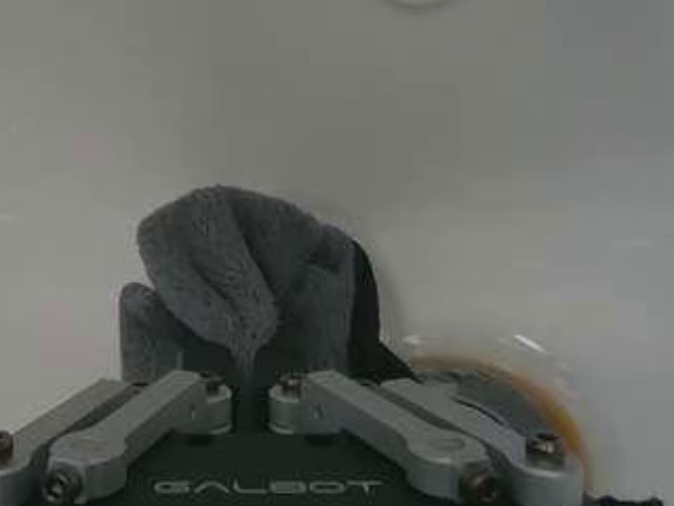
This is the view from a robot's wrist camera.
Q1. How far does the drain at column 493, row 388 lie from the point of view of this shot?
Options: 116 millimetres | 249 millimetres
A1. 249 millimetres

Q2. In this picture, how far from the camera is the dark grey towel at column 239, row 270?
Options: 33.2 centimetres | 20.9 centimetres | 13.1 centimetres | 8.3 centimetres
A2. 20.9 centimetres

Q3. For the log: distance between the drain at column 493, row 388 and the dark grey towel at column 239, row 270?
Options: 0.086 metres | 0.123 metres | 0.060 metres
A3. 0.086 metres

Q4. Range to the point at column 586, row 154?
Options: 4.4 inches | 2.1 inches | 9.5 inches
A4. 9.5 inches

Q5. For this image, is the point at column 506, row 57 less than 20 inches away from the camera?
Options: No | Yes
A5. Yes

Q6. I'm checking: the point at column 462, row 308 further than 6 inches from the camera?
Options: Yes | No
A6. Yes

